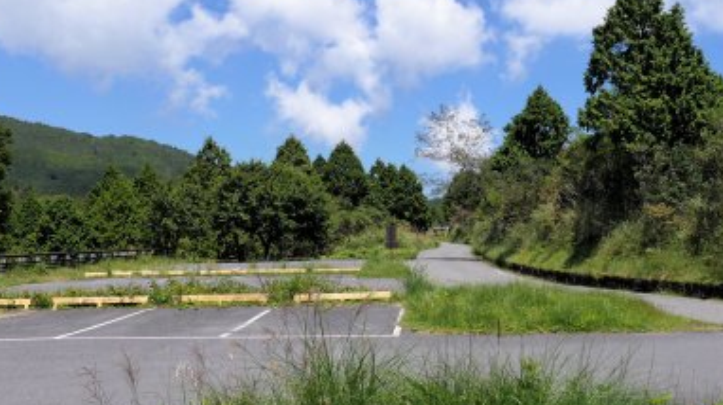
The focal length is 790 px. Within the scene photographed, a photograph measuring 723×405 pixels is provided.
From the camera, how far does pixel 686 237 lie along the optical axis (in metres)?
22.6

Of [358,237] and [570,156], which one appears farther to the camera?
[358,237]

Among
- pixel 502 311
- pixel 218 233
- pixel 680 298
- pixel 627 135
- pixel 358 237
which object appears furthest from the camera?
pixel 358 237

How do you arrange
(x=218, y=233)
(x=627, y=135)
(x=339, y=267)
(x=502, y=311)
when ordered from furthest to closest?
(x=218, y=233) > (x=339, y=267) > (x=627, y=135) > (x=502, y=311)

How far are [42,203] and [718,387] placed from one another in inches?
2091

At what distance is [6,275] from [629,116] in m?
24.6

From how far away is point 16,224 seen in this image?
51151mm

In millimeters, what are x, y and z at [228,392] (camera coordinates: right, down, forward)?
(-941, 1351, 5750)

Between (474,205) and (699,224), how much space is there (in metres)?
42.3

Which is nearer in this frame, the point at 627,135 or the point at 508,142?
the point at 627,135

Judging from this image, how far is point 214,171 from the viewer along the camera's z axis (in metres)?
55.3

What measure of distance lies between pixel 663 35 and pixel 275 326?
19.4m

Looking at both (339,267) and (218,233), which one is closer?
(339,267)

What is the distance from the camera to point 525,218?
41.5 m

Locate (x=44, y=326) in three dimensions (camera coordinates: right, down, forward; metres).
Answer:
(-6.46, 2.53, 16.80)

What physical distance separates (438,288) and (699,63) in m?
15.1

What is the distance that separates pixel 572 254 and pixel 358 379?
2621 centimetres

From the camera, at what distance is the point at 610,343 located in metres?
11.8

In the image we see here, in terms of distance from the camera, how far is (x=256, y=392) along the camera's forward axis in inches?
218

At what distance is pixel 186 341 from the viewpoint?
13.8 meters

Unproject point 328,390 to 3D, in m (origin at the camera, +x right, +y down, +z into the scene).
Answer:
(-0.20, 1.19, 5.05)

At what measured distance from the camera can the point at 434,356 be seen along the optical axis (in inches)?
381

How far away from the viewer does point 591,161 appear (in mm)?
31011
